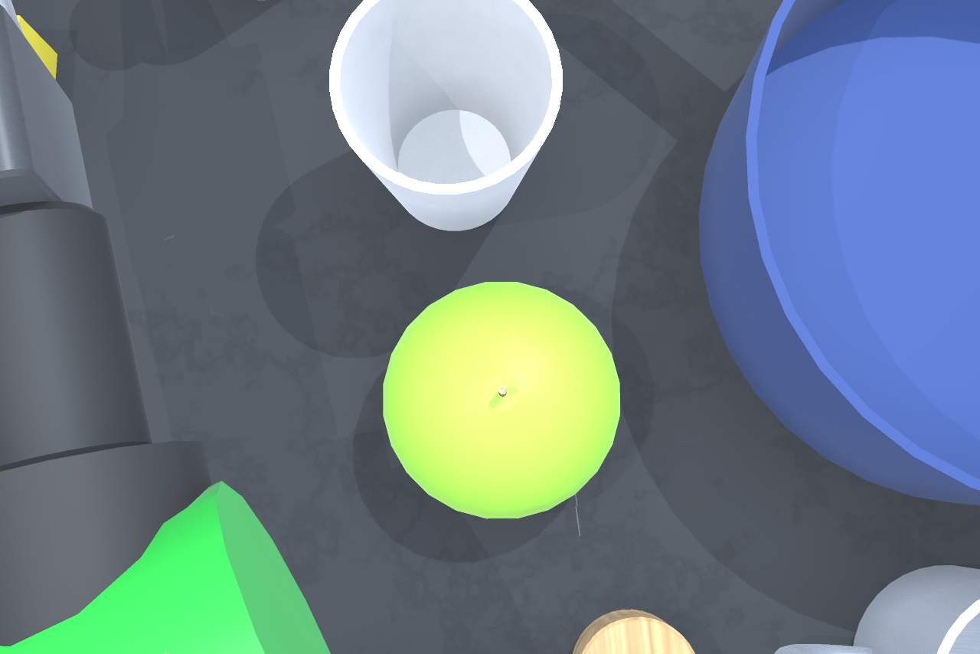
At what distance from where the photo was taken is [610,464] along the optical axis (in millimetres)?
521

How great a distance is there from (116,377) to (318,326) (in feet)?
0.507

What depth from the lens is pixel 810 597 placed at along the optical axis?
516mm

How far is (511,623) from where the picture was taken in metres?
0.515

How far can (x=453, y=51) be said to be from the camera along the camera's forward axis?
478 mm

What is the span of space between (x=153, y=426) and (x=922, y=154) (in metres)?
0.290

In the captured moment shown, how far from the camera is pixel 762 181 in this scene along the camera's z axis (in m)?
0.528

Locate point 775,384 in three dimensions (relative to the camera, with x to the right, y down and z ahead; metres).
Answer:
(0.092, 0.018, 0.479)

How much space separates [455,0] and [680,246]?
0.138 metres

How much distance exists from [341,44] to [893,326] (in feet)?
0.739

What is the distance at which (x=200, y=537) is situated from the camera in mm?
349

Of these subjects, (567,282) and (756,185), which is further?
(567,282)

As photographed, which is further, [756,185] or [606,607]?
[606,607]

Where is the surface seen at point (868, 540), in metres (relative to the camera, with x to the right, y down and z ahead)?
(0.132, 0.075, 0.518)

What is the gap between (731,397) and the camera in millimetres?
524

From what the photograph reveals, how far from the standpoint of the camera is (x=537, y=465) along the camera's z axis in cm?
45.6

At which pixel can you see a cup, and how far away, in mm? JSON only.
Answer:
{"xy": [446, 101], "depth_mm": 522}

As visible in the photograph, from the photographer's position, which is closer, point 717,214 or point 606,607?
point 717,214
